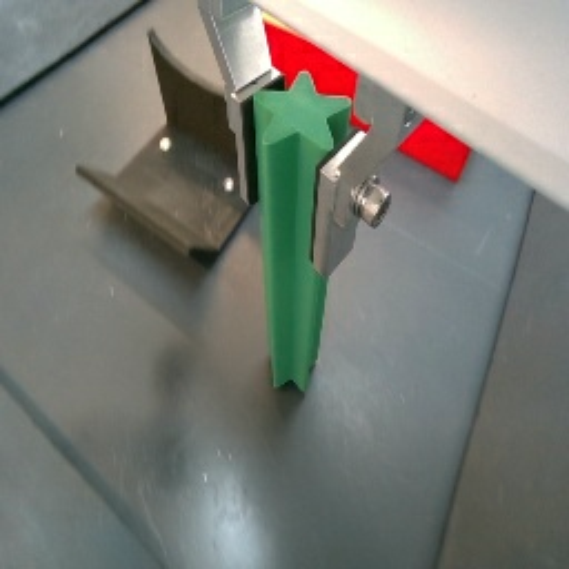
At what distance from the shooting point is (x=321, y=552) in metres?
0.199

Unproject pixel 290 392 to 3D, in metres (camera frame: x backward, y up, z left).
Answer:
(-0.239, -0.056, -0.008)

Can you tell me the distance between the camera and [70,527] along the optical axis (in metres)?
0.181

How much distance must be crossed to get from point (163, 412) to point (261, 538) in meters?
0.088

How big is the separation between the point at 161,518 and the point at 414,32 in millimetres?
221

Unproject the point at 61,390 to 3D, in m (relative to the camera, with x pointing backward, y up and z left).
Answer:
(-0.239, -0.055, 0.151)

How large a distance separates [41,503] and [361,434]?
0.612 ft

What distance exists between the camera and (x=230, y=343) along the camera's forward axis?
254 millimetres

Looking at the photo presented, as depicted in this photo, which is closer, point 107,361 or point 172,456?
point 172,456

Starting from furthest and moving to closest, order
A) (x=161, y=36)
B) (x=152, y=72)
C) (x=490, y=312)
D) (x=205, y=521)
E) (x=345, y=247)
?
(x=161, y=36) > (x=152, y=72) > (x=490, y=312) > (x=205, y=521) > (x=345, y=247)

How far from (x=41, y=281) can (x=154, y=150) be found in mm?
131

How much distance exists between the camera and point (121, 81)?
1.281ft

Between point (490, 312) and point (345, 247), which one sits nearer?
point (345, 247)

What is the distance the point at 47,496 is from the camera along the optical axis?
18.8 cm

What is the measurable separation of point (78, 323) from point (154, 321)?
5.7 cm

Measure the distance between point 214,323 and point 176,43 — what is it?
0.994 ft

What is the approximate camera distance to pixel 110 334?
25.7 centimetres

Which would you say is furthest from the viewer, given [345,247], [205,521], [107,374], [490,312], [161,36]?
[161,36]

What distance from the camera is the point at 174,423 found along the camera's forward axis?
230 millimetres

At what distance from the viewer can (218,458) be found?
0.221m

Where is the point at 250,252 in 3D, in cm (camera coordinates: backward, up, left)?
(-28.9, 2.0, 2.3)

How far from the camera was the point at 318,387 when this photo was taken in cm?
24.0

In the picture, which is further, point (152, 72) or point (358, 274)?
point (152, 72)
